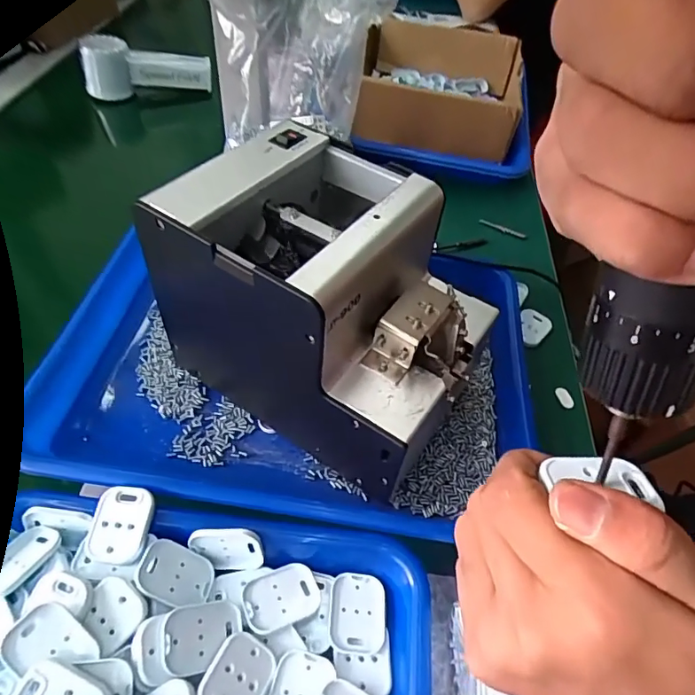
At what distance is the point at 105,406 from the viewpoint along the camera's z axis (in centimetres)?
33.9

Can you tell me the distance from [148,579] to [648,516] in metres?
0.228

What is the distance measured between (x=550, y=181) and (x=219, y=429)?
0.267 metres

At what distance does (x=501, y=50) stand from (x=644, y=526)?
67.5cm

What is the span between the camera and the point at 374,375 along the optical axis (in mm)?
280

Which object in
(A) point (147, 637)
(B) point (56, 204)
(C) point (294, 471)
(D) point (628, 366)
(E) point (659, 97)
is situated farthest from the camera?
(B) point (56, 204)

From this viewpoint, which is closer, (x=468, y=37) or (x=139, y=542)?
(x=139, y=542)

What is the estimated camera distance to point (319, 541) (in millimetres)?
281

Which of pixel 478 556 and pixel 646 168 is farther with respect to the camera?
pixel 478 556

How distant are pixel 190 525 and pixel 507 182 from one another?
47.3cm

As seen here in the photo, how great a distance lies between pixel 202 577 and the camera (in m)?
0.272

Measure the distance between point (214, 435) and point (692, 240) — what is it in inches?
11.54

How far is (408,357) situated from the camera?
0.277 metres

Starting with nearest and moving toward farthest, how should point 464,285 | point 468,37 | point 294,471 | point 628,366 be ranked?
point 628,366 < point 294,471 < point 464,285 < point 468,37

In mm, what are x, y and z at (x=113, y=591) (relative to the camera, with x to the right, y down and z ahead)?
(-115, 120, 246)

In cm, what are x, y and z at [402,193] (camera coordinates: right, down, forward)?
(3.1, -8.6, 27.9)

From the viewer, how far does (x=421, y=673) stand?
0.835ft

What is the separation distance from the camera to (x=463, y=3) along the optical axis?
3.016 feet

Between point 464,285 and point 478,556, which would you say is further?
point 464,285

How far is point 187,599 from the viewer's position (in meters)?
0.261

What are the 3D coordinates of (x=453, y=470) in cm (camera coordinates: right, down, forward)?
(7.1, 8.2, 33.6)

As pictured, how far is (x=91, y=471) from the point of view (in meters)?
0.291

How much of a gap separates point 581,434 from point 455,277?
0.159m
